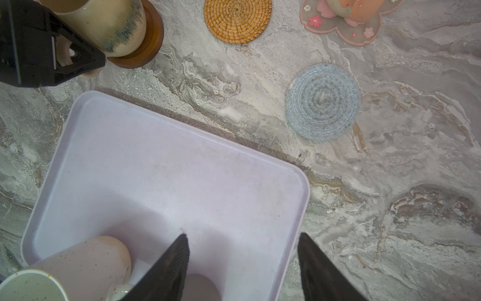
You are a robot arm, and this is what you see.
With the gripper opened to 40 millimetres, will the blue disc at <323, 97> fit between the fingers? (yes/no)
Answer: no
Let me know the depth of the blue disc at <323, 97>. Give it in mm. Tell me briefly.
Answer: It's roughly 247 millimetres from the lens.
Which lies at a shorter distance from the camera: the beige mug at <109, 22> or the tray? Tell me briefly.
Answer: The beige mug, it seems.
